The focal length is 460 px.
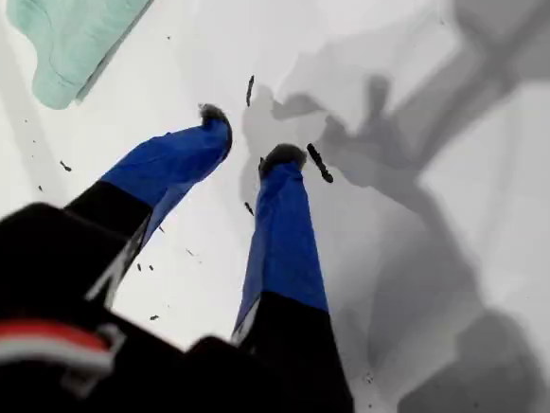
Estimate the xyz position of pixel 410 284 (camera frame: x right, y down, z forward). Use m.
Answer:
(0.048, 0.028, 0.165)

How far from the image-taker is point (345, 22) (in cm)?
15.5

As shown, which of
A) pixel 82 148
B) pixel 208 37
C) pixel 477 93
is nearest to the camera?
pixel 477 93

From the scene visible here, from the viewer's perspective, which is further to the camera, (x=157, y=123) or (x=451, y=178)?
(x=157, y=123)

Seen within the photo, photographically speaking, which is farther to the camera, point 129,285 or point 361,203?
point 129,285

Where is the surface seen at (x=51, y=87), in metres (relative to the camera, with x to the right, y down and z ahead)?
(-0.125, -0.067, 0.258)

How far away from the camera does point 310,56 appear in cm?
16.6

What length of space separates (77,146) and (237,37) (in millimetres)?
141

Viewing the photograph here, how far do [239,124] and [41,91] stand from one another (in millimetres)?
143

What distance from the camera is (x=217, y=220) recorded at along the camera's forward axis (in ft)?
0.704

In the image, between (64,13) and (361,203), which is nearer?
(361,203)

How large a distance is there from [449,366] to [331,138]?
8.9cm

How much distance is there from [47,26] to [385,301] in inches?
8.94

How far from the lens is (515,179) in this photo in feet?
0.453

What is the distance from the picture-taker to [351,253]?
176 millimetres

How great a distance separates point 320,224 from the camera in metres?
0.182

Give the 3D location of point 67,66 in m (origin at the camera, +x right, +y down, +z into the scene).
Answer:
(-0.108, -0.073, 0.241)

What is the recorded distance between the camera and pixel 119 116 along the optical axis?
0.239 metres

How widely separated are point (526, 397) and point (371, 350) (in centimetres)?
5.3

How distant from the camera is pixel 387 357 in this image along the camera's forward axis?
179mm

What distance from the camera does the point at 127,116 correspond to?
23.5 centimetres

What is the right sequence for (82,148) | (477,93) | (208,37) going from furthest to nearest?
(82,148), (208,37), (477,93)

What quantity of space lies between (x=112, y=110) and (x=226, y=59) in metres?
0.085
